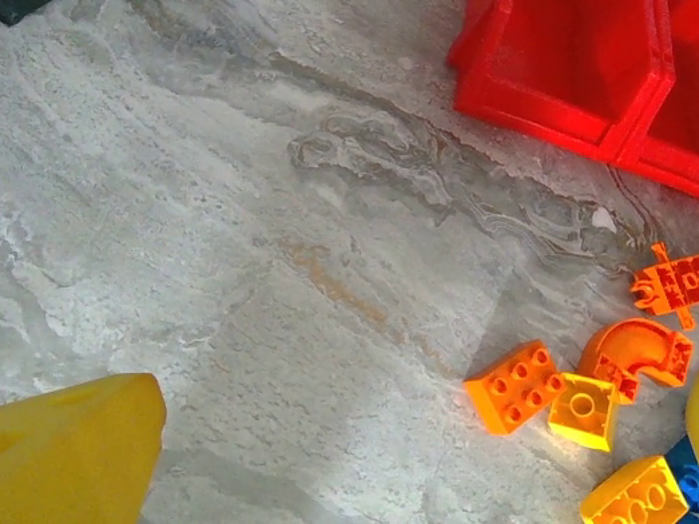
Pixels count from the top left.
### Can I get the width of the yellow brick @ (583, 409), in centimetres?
3.4 cm

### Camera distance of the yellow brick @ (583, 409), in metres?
0.297 m

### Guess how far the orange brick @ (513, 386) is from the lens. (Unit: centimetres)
28.3 cm

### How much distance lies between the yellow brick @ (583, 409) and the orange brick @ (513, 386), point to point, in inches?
1.9 in

